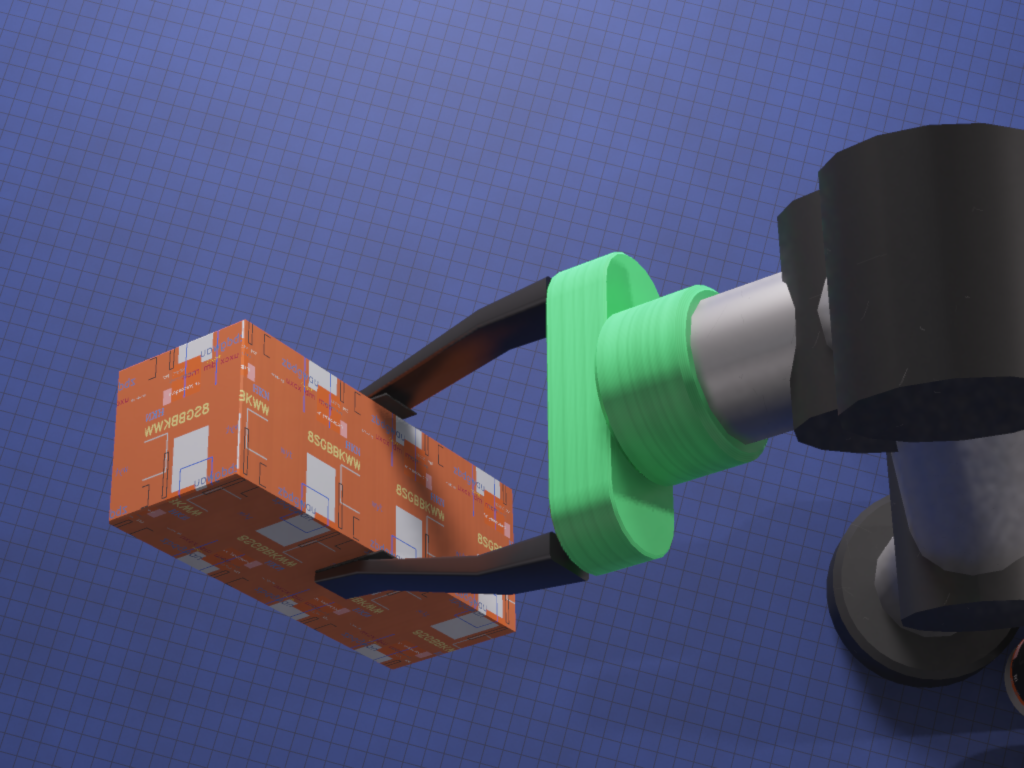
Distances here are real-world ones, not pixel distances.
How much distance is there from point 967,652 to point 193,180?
50.5 centimetres

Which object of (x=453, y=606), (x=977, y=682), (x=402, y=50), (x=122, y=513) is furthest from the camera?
(x=402, y=50)

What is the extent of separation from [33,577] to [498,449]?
0.26 metres

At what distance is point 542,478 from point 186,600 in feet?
0.67

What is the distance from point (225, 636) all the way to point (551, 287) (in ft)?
1.29

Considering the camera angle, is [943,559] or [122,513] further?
[943,559]

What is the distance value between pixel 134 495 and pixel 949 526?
1.124ft

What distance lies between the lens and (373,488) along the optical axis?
1033mm

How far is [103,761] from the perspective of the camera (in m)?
1.29

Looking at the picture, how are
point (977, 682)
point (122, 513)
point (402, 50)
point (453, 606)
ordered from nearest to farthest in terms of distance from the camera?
point (122, 513), point (453, 606), point (977, 682), point (402, 50)

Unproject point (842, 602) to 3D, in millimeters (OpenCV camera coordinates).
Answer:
(175, 115, 1279)

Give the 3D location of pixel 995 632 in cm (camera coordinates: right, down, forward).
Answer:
(25.4, 13.1, 127.4)

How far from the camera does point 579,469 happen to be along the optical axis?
950mm

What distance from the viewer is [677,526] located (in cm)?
132.5

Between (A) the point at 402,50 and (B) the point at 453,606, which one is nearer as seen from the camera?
(B) the point at 453,606

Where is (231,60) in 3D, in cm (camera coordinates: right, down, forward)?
(-16.2, -18.7, 140.2)

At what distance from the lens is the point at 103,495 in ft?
4.36

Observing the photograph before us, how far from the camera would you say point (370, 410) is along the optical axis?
1.05m

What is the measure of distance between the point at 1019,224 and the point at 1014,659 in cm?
55.0

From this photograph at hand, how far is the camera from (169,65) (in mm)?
1401

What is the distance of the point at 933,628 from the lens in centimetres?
117.7

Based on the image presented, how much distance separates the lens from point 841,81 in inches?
55.11
